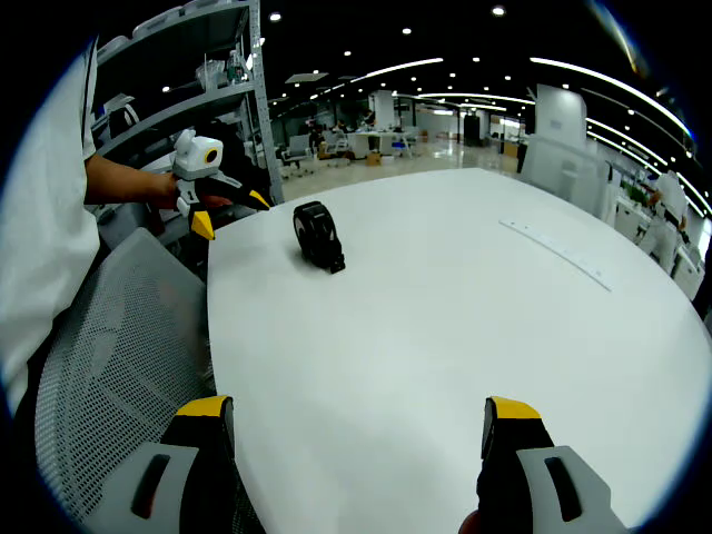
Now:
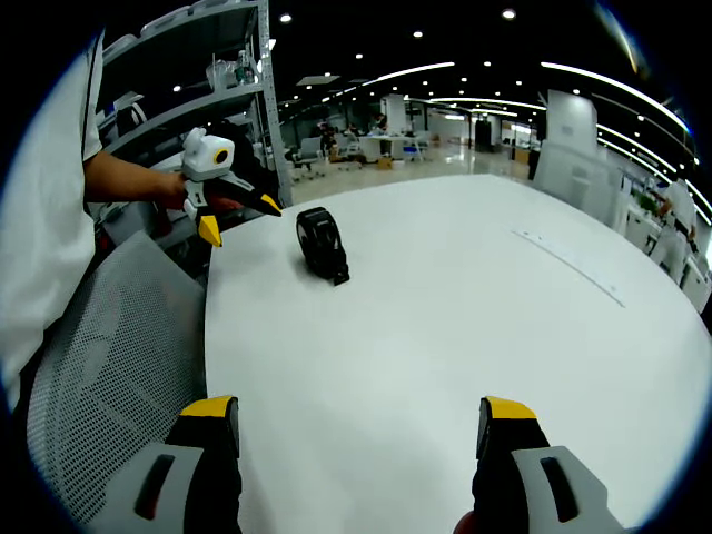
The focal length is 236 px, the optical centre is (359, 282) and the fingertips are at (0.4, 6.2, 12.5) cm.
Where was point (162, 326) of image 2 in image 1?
[167, 318]
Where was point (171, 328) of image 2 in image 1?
[175, 322]
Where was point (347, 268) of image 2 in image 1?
[343, 257]
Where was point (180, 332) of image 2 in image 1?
[183, 326]
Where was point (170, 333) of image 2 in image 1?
[174, 326]
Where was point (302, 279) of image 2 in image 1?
[299, 271]
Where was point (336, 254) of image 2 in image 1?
[332, 244]
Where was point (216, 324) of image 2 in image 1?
[214, 319]
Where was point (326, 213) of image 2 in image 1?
[322, 206]
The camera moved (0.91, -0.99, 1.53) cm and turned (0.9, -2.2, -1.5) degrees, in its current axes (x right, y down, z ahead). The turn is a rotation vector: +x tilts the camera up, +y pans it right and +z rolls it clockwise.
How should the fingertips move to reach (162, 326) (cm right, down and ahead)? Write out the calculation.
In image 1: (167, 318)
Lens distortion: too large to triangulate
Estimated depth ≈ 21.4 cm
Right of the camera ≈ -24.4 cm
Down from the camera ≈ 5.5 cm
Offset = (right, down, depth) - fingertips = (-24.4, 5.5, 21.4) - (0.4, 6.2, 12.5) = (-24.8, -0.7, 8.9) cm
Between the fingers? no
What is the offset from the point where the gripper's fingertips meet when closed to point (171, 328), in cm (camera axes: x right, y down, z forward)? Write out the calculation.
In image 1: (175, 322)
Lens distortion: too large to triangulate
Estimated depth ≈ 22.9 cm
Right of the camera ≈ -24.1 cm
Down from the camera ≈ 6.0 cm
Offset = (right, down, depth) - fingertips = (-24.1, 6.0, 22.9) - (0.4, 6.2, 12.5) = (-24.5, -0.2, 10.4) cm
Between the fingers? no
